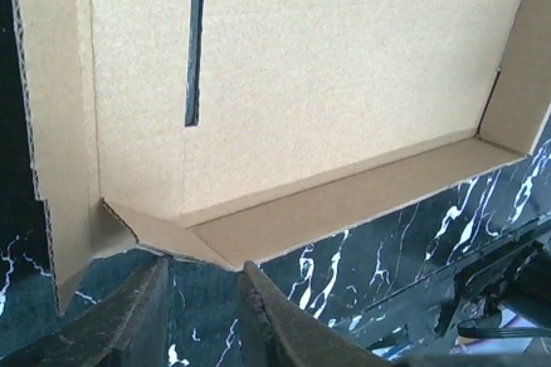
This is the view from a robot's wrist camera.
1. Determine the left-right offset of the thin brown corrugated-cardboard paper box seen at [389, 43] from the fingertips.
My estimate is 7.4 cm right.
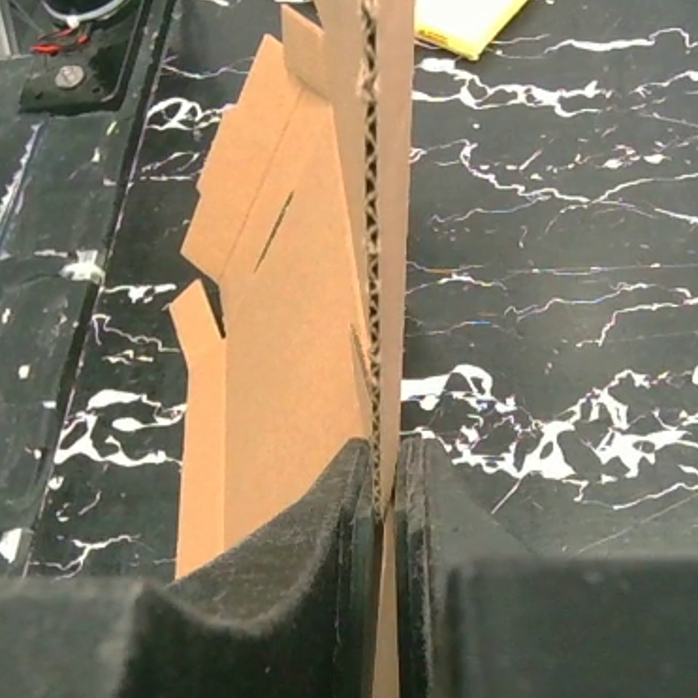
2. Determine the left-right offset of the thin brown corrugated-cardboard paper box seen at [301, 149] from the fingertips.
My estimate is 4.3 cm left.
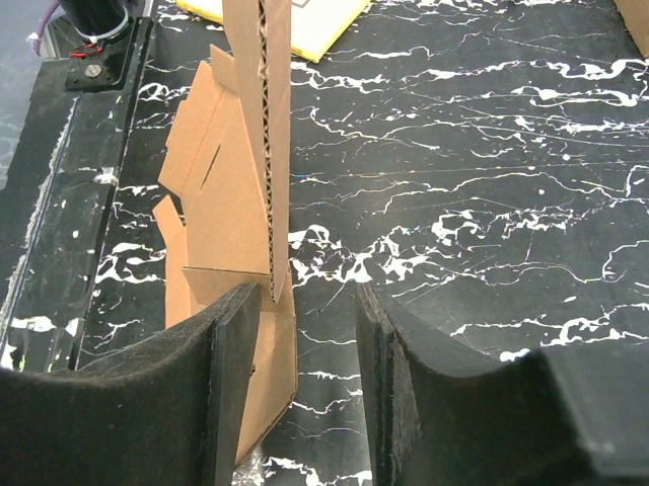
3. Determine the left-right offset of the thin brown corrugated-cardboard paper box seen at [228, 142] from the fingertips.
My estimate is 6.0 cm left.
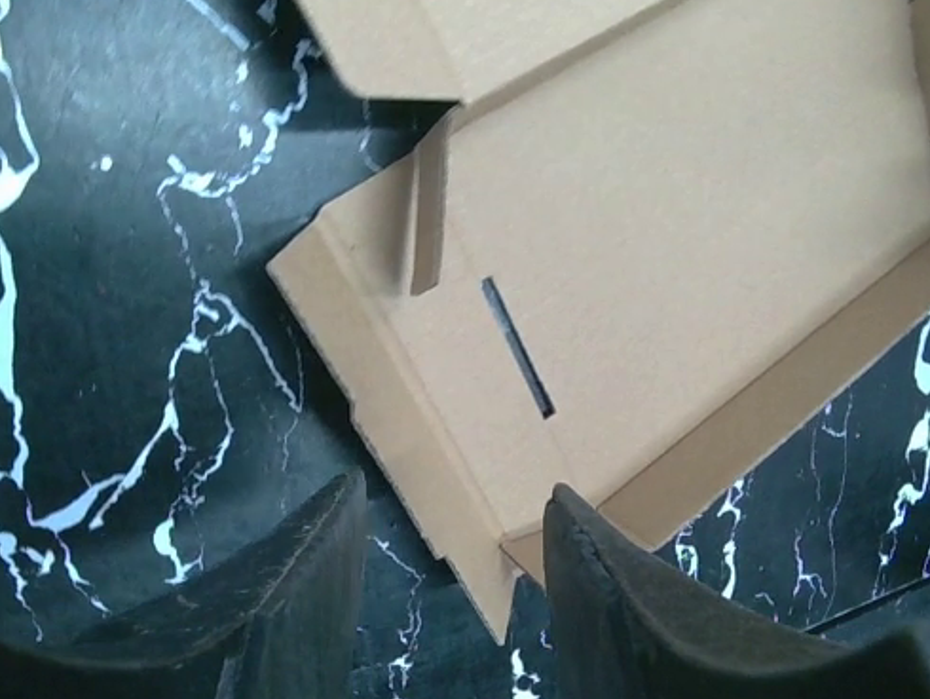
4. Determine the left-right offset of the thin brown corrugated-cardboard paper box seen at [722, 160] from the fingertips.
My estimate is 8.6 cm right.
